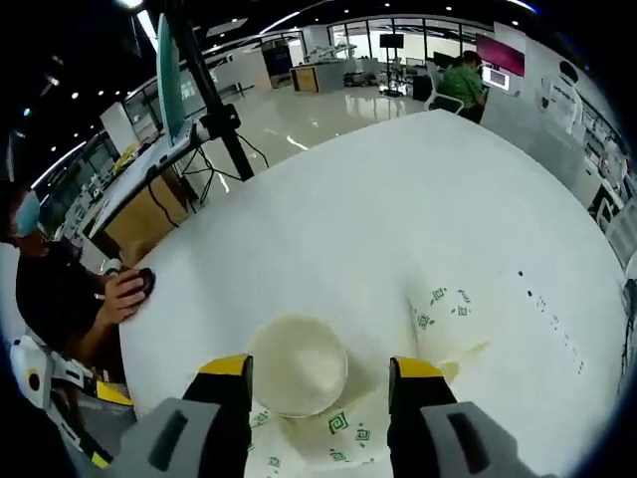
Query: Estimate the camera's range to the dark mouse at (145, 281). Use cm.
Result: about 28.1cm
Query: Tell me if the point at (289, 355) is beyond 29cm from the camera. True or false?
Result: false
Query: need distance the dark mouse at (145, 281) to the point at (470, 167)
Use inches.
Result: about 27.4in
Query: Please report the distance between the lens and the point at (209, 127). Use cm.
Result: about 34.5cm
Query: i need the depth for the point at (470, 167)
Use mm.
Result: about 346mm
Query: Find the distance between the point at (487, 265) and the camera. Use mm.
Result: about 222mm
